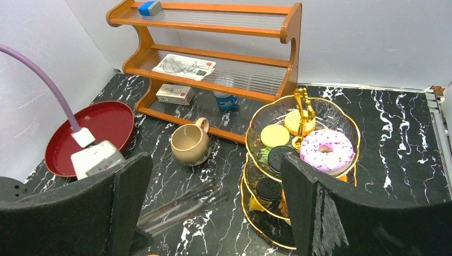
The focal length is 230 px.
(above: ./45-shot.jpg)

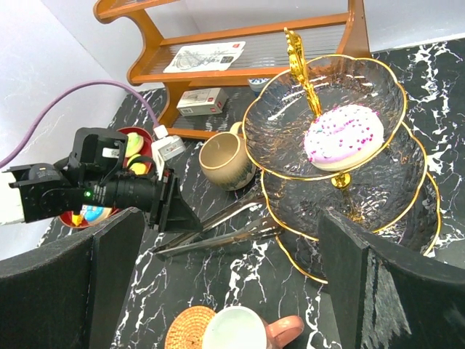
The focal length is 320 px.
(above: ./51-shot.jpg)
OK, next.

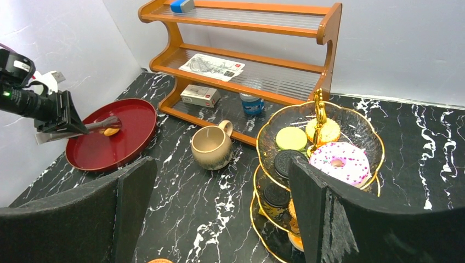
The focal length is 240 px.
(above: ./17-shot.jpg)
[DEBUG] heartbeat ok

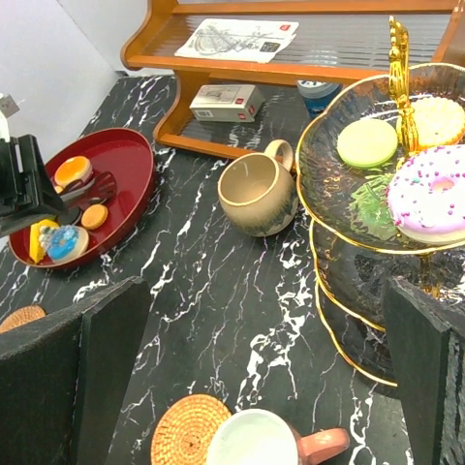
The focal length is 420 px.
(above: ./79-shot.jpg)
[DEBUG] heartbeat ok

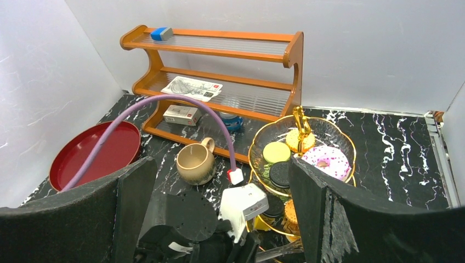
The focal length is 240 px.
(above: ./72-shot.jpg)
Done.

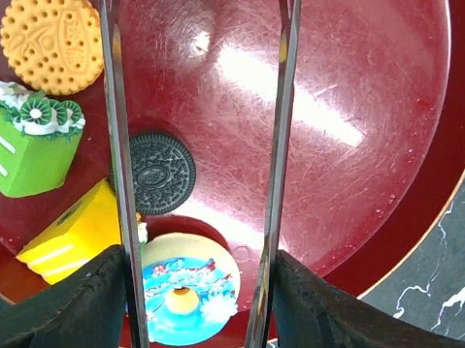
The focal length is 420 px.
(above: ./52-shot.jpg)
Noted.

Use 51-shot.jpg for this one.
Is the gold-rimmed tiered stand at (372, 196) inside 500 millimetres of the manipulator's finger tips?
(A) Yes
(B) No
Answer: (A) Yes
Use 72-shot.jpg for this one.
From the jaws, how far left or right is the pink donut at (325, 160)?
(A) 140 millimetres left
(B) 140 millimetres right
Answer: (B) 140 millimetres right
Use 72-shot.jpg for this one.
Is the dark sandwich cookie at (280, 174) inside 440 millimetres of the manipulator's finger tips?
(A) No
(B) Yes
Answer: (B) Yes
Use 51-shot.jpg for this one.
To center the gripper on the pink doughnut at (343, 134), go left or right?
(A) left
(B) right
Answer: (B) right
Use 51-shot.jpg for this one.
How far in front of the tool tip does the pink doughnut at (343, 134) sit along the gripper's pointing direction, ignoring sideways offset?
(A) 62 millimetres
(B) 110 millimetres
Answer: (B) 110 millimetres
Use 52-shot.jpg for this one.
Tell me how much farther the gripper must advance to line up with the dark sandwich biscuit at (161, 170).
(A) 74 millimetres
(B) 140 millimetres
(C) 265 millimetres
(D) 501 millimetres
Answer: (A) 74 millimetres
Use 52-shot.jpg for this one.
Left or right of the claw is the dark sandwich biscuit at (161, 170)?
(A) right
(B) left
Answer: (B) left
